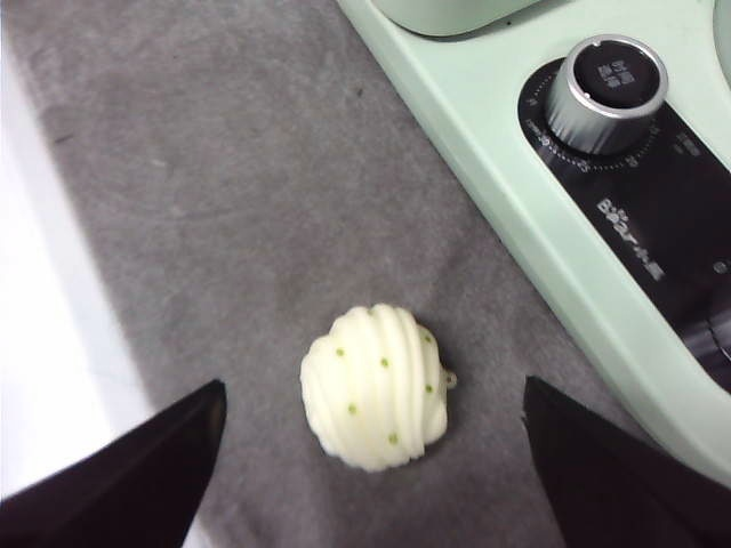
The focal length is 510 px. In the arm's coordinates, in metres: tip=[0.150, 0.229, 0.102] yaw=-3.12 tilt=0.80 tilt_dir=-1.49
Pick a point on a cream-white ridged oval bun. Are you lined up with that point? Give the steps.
Cream-white ridged oval bun: at (376, 387)
Going straight down, the gripper lands at: (385, 421)
Gap right in the picture ≈ -0.003 m
Gap up in the picture ≈ 0.010 m
Picture right, in the arm's axes = (cos(yaw), sin(yaw)) = (cos(-3.12), sin(-3.12)) = (-1.000, -0.022)
Picture up, in the arm's axes = (-sin(yaw), cos(yaw)) = (0.022, -1.000)
Move = gap right · picture right + gap up · picture up = -0.003 · (-1.000, -0.022) + 0.010 · (0.022, -1.000) = (0.003, -0.010) m
Target = tip + move = (0.150, 0.229) + (0.003, -0.010) = (0.153, 0.219) m
Distance to move = √(0.003² + (-0.010)²) = 0.010 m
Lined up (within 0.02 m)? 0.010 < 0.02, so yes
